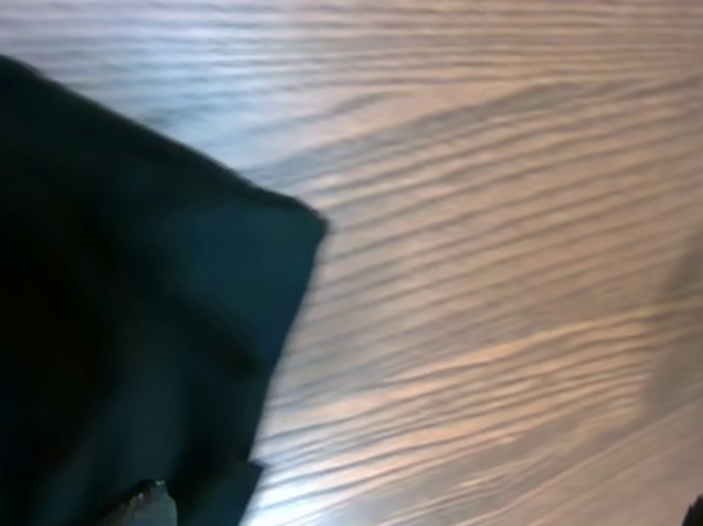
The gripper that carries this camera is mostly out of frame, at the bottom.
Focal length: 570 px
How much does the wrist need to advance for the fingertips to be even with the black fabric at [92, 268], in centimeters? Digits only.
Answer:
11
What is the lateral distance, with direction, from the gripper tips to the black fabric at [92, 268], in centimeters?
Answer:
12 to the left
